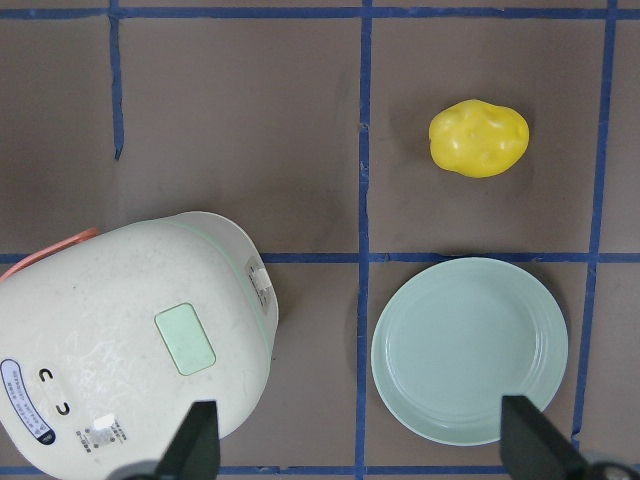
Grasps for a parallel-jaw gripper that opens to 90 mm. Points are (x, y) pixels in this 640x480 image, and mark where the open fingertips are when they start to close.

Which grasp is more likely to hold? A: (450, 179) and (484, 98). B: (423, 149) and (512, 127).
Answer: A

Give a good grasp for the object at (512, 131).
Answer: [[462, 186], [484, 94]]

